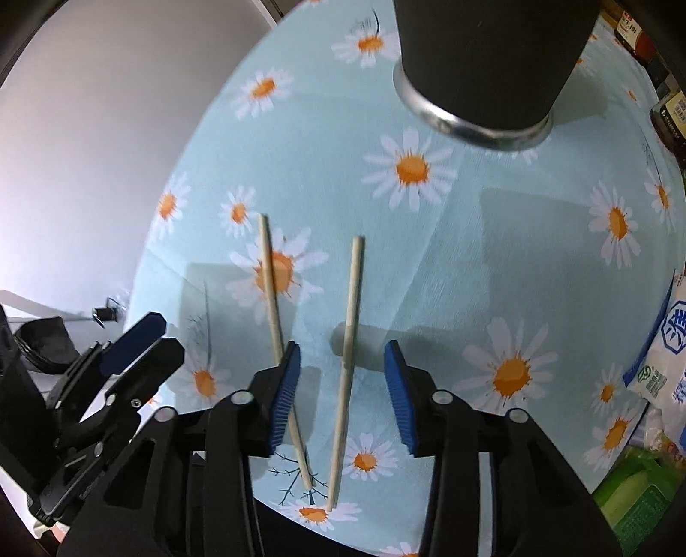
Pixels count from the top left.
Q: How far is point (x=164, y=307) from where the picture was taken?
A: approximately 18.9 cm
Q: 8 cm — is point (x=361, y=483) closer than that to the camera?
A: no
Q: Tell me the distance from the viewpoint to point (x=319, y=329).
A: approximately 15.1 cm
Q: Find the distance between point (x=358, y=274) and the camera.
A: approximately 14.6 cm
Q: Is point (x=258, y=251) located more distant from the camera compared to point (x=505, y=369)?
A: yes
